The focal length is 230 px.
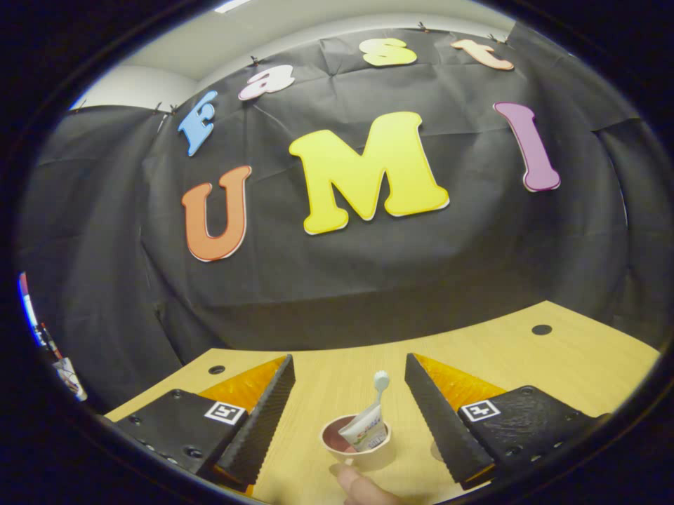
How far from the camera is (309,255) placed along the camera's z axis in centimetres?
58.2

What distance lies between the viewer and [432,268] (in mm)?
506

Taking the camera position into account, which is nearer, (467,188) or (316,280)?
(467,188)

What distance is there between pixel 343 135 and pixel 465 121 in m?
0.347

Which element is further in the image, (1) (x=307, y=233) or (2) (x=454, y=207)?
(1) (x=307, y=233)

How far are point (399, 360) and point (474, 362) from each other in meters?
0.178

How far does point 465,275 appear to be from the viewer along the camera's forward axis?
491 millimetres

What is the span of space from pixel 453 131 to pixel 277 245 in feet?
1.957

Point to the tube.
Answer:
(365, 428)

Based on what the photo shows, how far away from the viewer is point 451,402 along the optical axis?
0.072m

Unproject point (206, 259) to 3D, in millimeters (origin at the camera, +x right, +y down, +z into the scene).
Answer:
(-437, 22, 653)

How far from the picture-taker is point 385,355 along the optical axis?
49.5 centimetres

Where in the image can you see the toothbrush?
(380, 387)

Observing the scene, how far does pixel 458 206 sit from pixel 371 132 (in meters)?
0.313

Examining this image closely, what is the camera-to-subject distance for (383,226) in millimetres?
533

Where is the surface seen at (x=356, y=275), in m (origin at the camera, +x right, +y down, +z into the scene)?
(0.048, 0.067, 0.554)

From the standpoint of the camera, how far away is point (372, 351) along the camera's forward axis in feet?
1.732

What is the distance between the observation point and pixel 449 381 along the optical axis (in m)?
0.092

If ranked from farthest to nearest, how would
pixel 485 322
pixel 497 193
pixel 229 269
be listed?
pixel 229 269 > pixel 485 322 > pixel 497 193
